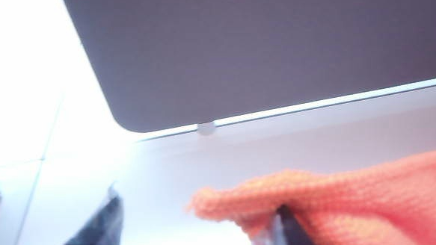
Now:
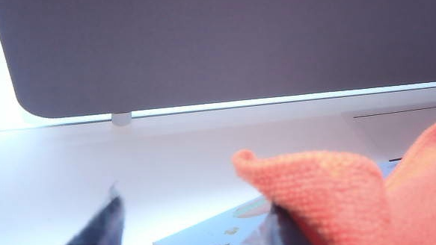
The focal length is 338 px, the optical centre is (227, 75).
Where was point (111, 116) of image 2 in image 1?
[196, 126]
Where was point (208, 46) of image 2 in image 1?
[281, 46]
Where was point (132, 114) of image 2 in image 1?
[215, 123]
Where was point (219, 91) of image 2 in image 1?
[300, 91]
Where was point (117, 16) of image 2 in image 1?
[187, 30]
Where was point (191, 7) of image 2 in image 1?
[258, 9]
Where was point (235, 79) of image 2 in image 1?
[316, 77]
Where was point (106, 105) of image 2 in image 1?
[190, 116]
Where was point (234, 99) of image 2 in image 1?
[318, 98]
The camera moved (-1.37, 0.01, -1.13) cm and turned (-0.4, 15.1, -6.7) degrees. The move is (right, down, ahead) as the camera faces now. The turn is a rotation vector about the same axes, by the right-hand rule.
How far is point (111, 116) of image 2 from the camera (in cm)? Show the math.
Match in image 1: (196, 126)
Lens distortion: small
Without the rotation = (196, 126) rotated by (0.4, -15.1, 6.7) degrees = (96, 117)
Shift in x = 96 − 111 = -15 px
Pixels from centre = 96 − 227 = -131 px
Depth = (focal length × move right − pixels from centre × move ahead) ÷ shift = (338 × (-1.37) − (-131) × (-1.13)) ÷ (-15) = (-463.06 − 148.03) ÷ (-15) = -611.09 ÷ (-15) = 40.7 cm
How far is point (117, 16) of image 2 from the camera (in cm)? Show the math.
Match in image 1: (187, 30)
Lens distortion: small
Without the rotation = (187, 30) rotated by (0.4, -15.1, 6.7) degrees = (98, 14)
Shift in x = 98 − 117 = -19 px
Pixels from centre = 98 − 227 = -129 px
Depth = (focal length × move right − pixels from centre × move ahead) ÷ shift = (338 × (-1.37) − (-129) × (-1.13)) ÷ (-19) = (-463.06 − 145.77) ÷ (-19) = -608.83 ÷ (-19) = 32.0 cm
